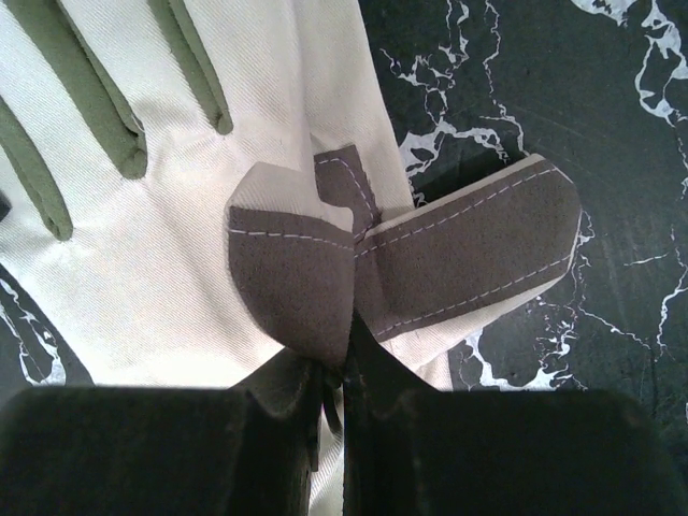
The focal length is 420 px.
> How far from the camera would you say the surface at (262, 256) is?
That's 9.1 centimetres.
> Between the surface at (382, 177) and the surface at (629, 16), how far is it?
Around 9.4 centimetres, point to point.
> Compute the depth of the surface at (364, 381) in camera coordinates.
Close to 8.2 centimetres.
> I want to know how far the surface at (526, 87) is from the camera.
Looks like 14.2 centimetres.
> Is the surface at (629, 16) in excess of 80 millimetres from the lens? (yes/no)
yes
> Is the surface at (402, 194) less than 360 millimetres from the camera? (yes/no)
yes
